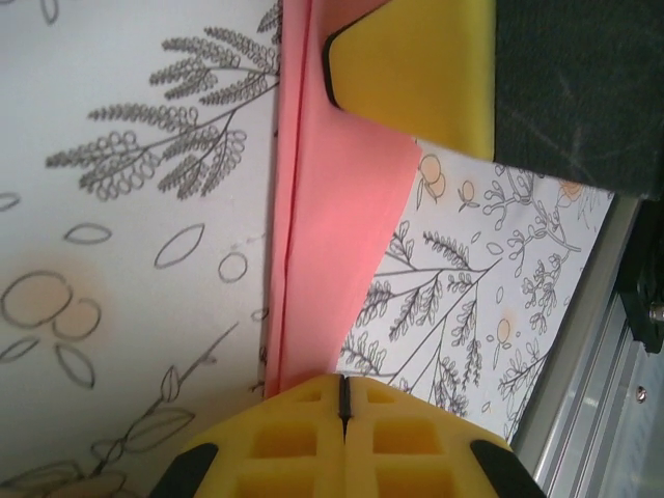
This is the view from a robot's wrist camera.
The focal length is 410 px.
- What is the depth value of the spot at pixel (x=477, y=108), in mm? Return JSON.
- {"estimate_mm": 72}
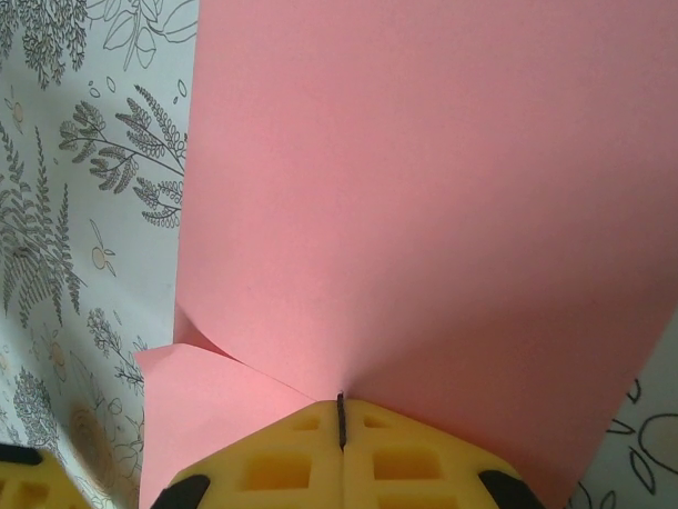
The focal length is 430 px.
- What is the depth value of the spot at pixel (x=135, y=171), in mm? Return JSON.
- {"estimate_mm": 127}
